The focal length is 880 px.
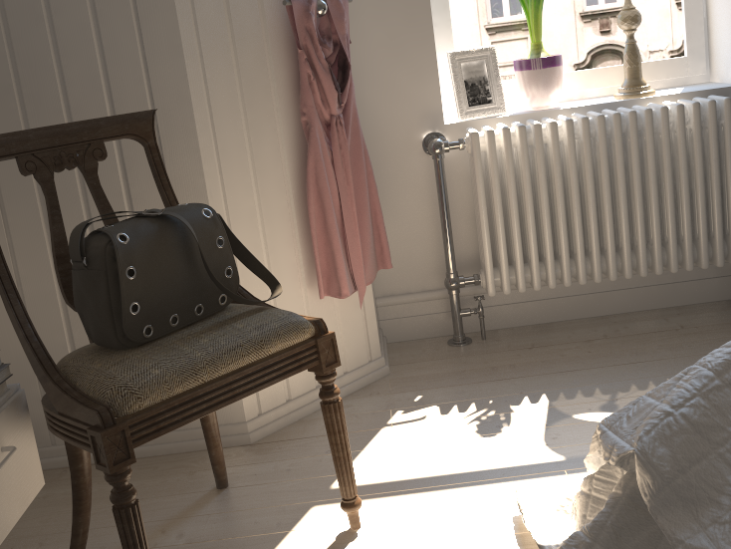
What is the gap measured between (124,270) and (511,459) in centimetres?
100

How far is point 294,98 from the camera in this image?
7.66 feet

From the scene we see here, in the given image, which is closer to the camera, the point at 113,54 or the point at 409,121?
the point at 113,54

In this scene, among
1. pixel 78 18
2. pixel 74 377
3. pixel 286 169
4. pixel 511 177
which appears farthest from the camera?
pixel 511 177

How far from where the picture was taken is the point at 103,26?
207 centimetres

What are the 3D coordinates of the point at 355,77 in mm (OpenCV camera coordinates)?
(-33, -620, 2731)

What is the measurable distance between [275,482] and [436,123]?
1258 millimetres

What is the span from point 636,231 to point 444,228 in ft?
1.94

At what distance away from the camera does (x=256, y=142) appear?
7.41 feet

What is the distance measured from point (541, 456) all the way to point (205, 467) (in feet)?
2.70

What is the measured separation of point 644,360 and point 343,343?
859 mm

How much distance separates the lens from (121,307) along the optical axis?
1.56 m

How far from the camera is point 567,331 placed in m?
2.82

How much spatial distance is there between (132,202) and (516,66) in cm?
133

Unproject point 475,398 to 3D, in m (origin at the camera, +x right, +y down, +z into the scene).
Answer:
(0.30, 0.33, 2.41)

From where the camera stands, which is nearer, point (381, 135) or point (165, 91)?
point (165, 91)

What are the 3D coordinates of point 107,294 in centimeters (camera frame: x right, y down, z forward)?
(-46, 3, 157)

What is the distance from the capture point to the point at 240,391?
162 cm

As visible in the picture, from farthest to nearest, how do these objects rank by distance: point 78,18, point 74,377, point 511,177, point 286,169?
point 511,177
point 286,169
point 78,18
point 74,377

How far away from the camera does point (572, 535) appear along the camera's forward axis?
54.8 inches

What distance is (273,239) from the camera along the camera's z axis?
7.64 feet

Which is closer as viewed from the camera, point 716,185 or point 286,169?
point 286,169

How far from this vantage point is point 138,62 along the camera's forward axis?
2.09m
